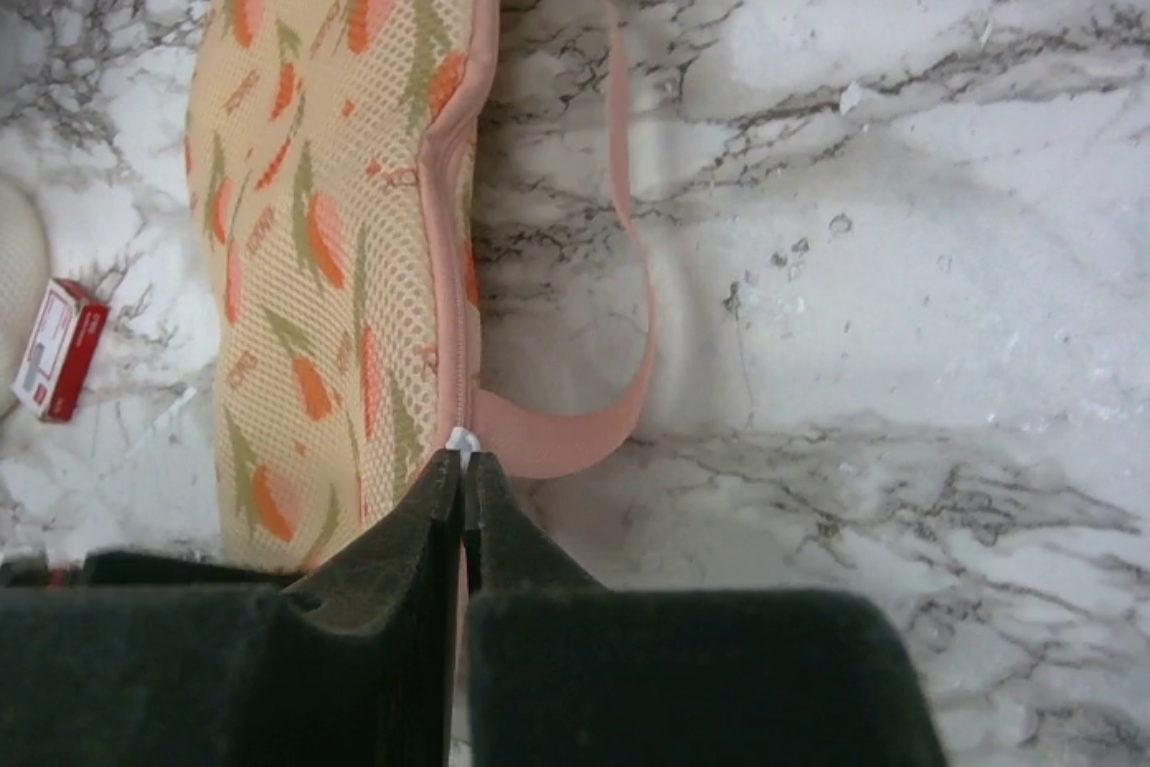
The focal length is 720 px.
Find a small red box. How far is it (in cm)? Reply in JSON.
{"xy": [71, 320], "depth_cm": 36.9}
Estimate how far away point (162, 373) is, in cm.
35.1
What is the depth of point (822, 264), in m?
0.205
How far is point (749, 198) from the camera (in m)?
0.217
